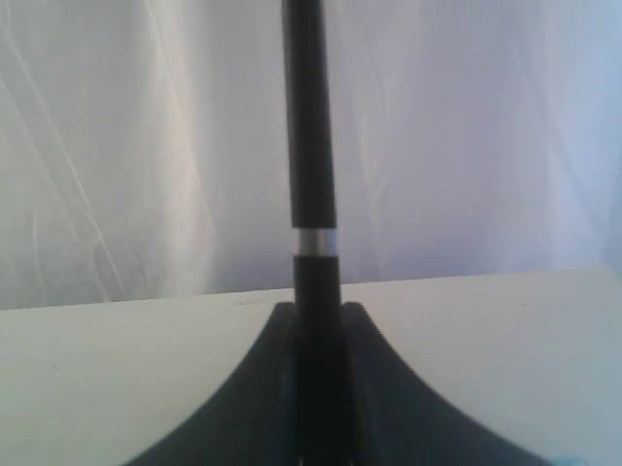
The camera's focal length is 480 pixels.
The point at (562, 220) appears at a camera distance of 26.5 inches.
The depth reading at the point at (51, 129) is 29.6 inches.
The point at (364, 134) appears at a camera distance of 26.5 inches.
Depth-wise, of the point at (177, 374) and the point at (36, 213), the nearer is the point at (177, 374).
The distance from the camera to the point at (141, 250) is 32.7 inches.
